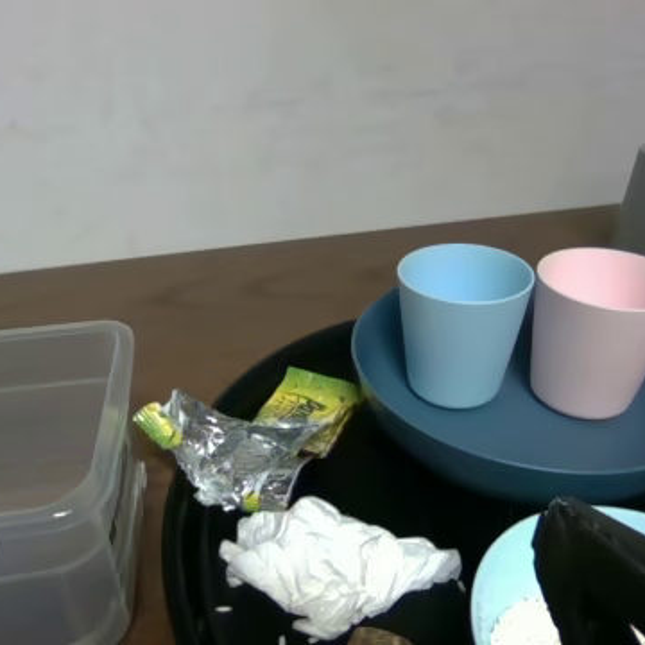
If the rule is 'grab the white tissue unless it is farther from the camera than the yellow wrapper', should the white tissue be grabbed?

yes

In a depth map where nearer surfaces are rendered brighter, which of the yellow wrapper or the white tissue would appear darker?

the yellow wrapper

Reading the objects left to right like words in a sentence, does the light-blue cup come before or after the white tissue?

after

If the light-blue cup tows the white tissue behind it, which way is the pair heading in the image, right or left?

right

To get the dark-blue plate at (486, 436) more centred, should the arm rotate the camera a bit left?

no

If you cropped rows off the bottom of the photo one at a time, which of the light-blue cup or the white tissue would disappear first?

the white tissue

